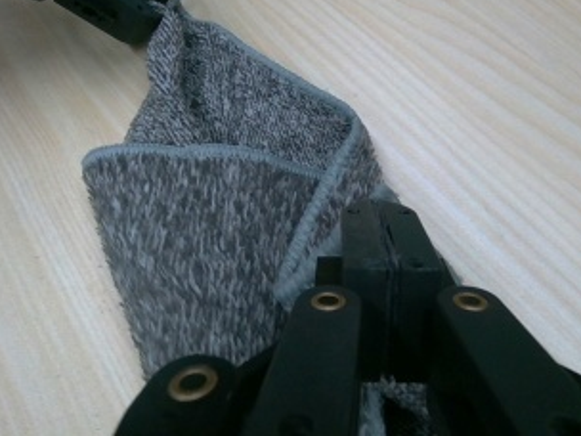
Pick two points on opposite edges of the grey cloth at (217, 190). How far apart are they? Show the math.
Actual span: about 12.6 cm
Edges: (129, 324), (293, 77)
Apparent span = sqrt((293 - 129)^2 + (324 - 77)^2) = 296 px
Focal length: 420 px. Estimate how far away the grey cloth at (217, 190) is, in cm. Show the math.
Distance from the camera = focal length * actual span / apparent span = 420 * 12.6 / 296 = 17.9 cm
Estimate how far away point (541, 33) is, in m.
0.218
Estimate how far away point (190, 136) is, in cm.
17.9
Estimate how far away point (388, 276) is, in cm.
8.0
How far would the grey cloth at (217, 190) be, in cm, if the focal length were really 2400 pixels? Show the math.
Distance from the camera = focal length * actual span / apparent span = 2400 * 12.6 / 296 = 102.2 cm
